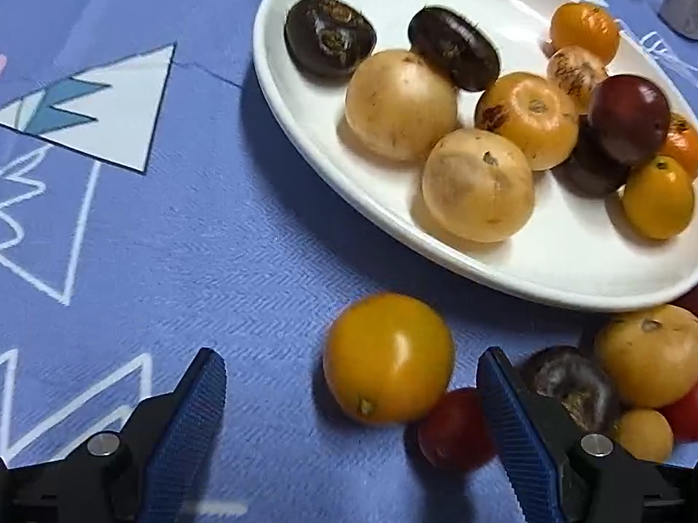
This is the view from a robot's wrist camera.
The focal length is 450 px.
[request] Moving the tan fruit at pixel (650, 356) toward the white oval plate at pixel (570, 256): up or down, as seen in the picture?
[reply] up
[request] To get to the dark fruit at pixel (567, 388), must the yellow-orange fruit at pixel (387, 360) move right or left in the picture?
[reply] right
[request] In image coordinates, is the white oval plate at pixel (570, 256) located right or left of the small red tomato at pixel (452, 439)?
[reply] right
